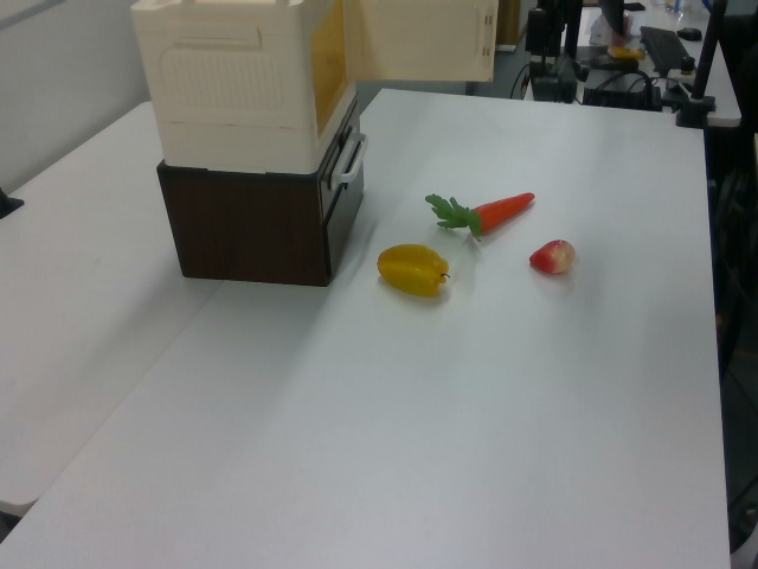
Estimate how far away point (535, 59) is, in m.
1.09
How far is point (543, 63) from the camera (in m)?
1.09
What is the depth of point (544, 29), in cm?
103.9
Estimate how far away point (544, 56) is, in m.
1.08
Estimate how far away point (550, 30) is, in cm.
106.9
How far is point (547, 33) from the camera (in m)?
1.07
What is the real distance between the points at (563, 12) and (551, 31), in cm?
5.1
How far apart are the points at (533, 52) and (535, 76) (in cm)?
4.9
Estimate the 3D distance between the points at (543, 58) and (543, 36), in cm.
4.7
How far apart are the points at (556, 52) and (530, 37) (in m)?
0.13
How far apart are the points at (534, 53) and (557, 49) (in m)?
0.11
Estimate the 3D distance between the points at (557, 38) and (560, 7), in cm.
7.0
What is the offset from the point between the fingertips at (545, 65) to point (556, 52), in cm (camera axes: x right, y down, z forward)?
2.3, -2.9, 2.5
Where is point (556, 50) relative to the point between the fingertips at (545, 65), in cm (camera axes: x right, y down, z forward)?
2.2, -3.2, 2.3
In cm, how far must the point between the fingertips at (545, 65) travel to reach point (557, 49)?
4.6
